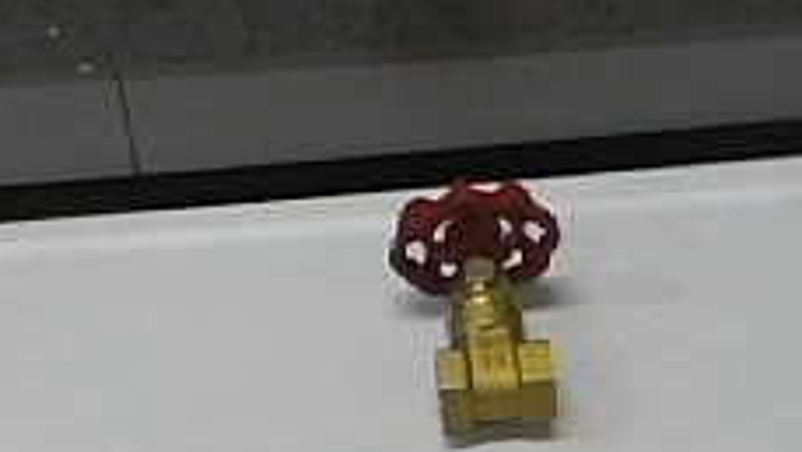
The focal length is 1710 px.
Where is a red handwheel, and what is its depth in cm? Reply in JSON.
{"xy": [474, 222], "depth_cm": 51.6}
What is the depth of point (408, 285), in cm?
54.9
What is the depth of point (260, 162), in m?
0.58
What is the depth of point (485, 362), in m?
0.49
